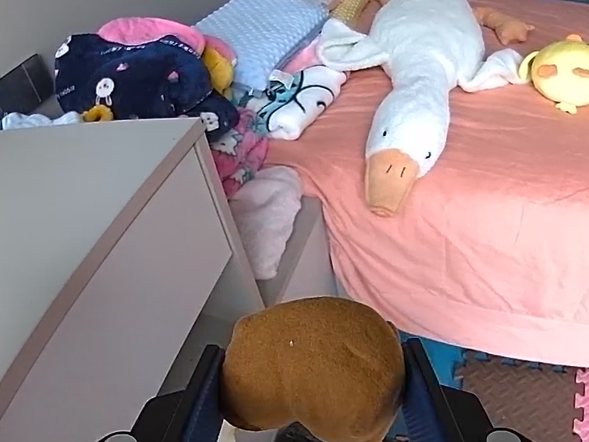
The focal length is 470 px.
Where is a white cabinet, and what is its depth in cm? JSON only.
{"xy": [25, 245], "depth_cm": 33.8}
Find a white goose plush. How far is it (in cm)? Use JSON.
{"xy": [420, 71], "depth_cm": 86.2}
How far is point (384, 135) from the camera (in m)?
0.755
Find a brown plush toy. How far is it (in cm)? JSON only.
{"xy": [313, 367], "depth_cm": 9.4}
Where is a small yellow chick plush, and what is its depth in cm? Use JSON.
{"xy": [571, 71], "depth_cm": 83.7}
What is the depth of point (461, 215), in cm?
76.0
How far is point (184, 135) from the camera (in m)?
0.424
